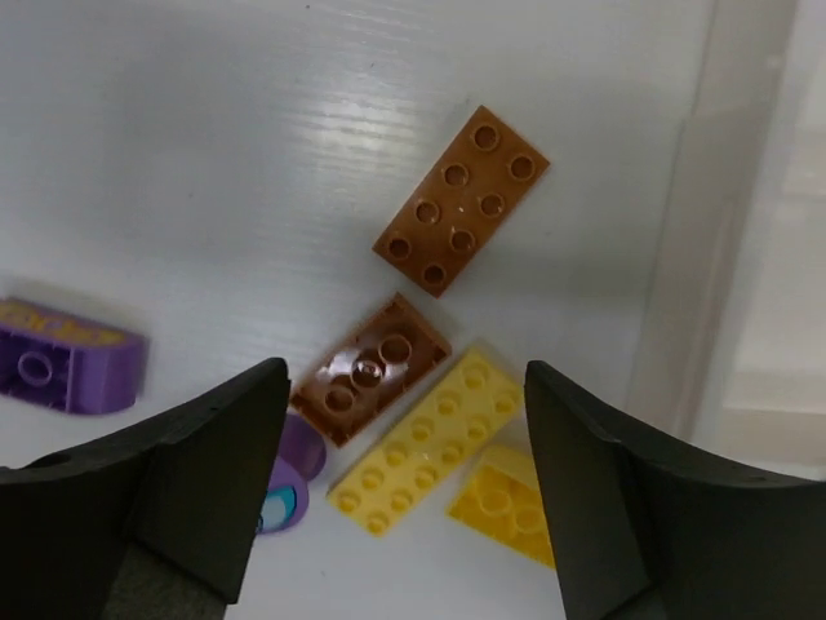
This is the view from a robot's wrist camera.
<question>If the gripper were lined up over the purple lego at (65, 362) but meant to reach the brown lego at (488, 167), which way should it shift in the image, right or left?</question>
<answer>right</answer>
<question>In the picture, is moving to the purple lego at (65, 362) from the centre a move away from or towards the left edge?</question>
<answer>towards</answer>
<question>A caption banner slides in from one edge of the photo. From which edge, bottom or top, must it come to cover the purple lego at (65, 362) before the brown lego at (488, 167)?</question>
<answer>bottom</answer>
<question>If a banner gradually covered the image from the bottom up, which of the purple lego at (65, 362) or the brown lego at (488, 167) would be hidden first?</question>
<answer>the purple lego</answer>
